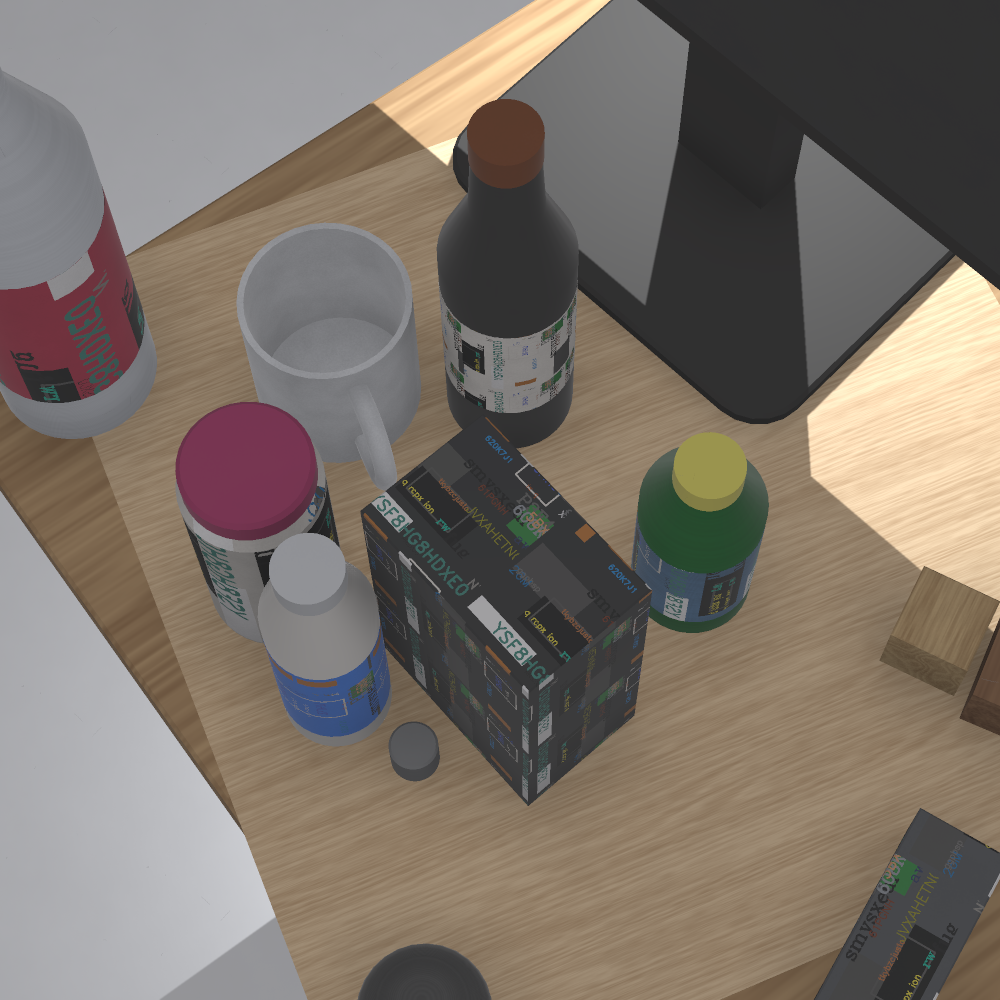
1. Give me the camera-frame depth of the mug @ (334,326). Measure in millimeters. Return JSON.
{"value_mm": 1108}
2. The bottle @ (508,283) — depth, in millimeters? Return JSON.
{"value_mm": 947}
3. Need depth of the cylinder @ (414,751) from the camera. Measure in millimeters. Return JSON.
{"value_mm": 1008}
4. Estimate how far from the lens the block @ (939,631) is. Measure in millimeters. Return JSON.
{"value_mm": 1010}
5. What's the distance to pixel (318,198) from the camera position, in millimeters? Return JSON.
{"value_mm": 1141}
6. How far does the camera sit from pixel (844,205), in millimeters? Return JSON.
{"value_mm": 1124}
